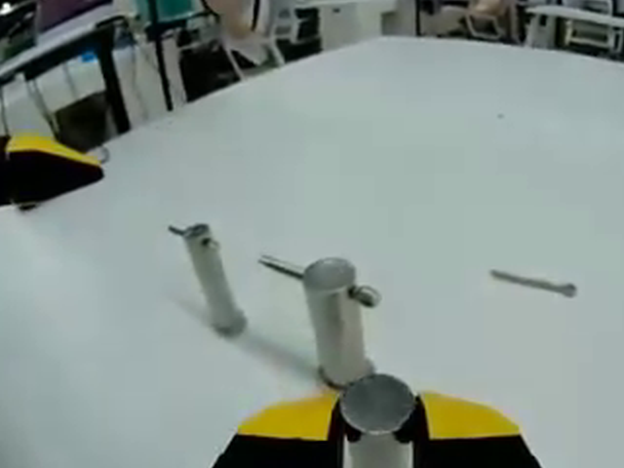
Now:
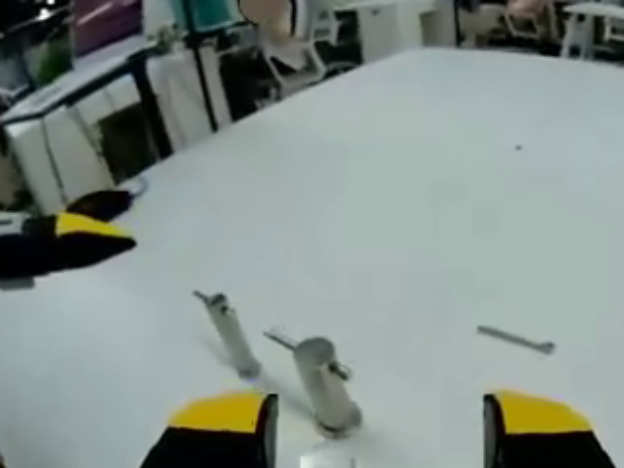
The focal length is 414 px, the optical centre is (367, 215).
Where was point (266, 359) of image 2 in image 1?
[254, 309]
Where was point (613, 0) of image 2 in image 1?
[575, 4]
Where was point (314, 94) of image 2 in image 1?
[287, 72]
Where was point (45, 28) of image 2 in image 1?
[7, 23]
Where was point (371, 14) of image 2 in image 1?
[332, 12]
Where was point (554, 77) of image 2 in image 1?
[528, 63]
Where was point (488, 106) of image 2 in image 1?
[463, 82]
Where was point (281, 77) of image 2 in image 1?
[241, 70]
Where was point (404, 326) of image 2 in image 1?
[408, 274]
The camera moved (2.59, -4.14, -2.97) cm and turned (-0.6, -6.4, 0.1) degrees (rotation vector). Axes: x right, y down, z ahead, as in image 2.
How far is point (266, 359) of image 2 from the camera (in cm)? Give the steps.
Same point in image 1: (254, 309)
Lens distortion: too large to triangulate
Depth by eye: about 25.3 cm
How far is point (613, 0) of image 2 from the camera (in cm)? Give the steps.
Same point in image 1: (575, 4)
Lens distortion: too large to triangulate
Depth by eye: about 366.9 cm
